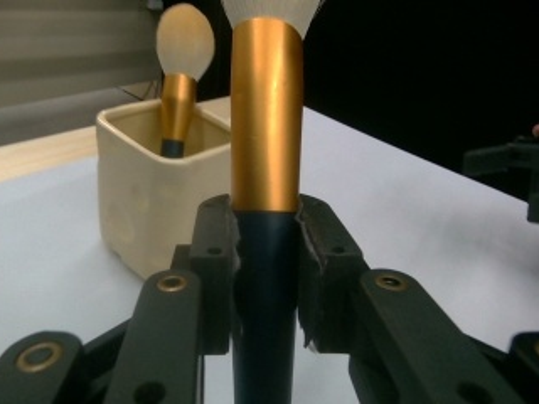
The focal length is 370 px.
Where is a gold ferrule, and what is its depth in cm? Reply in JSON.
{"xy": [266, 63], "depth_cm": 7.5}
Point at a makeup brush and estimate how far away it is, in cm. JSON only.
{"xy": [184, 34], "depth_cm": 24.6}
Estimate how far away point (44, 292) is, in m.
0.247
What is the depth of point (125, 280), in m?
0.268
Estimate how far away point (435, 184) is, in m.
0.492
